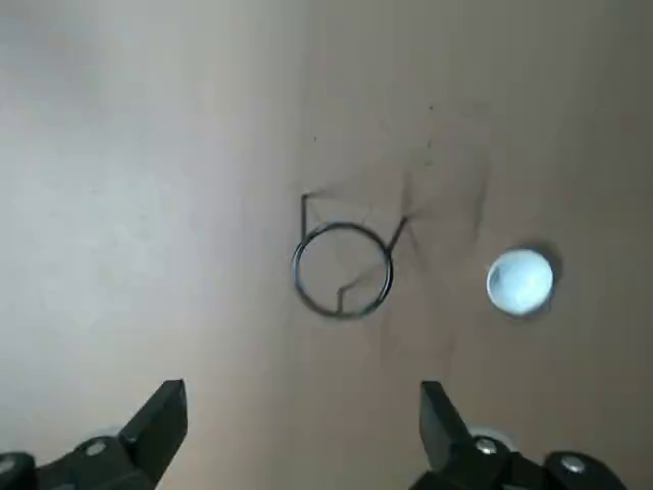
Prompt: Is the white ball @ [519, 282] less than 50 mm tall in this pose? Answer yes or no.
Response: yes

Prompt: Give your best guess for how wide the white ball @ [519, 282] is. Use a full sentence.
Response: For the white ball @ [519, 282], the width is 64 mm.

